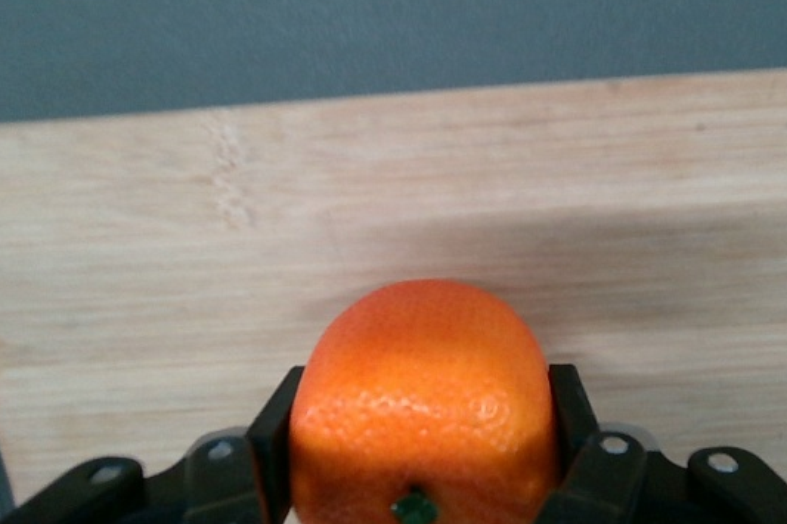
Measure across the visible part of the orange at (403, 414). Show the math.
True size ≈ 5.7 cm
Opposite edges: (293, 414), (551, 414)
Size in pixels = 551 - 293 = 258 px
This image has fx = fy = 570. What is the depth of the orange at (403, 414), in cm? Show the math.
Distance = focal length · true size / size in pixels = 570 · 5.7 / 258 = 12.6 cm
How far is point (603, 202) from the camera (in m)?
0.162
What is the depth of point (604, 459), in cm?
10.8
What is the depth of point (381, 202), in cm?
16.4
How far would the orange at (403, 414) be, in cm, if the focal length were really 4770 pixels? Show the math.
Distance = focal length · true size / size in pixels = 4770 · 5.7 / 258 = 105.4 cm
